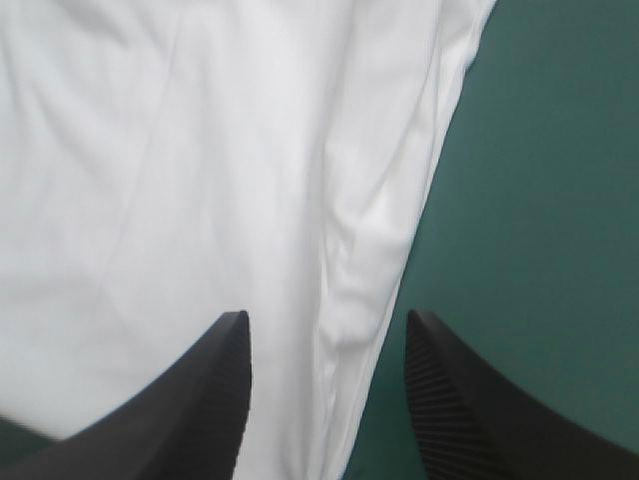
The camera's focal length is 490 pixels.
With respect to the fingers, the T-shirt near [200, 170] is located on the left.
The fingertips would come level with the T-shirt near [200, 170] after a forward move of 177mm.
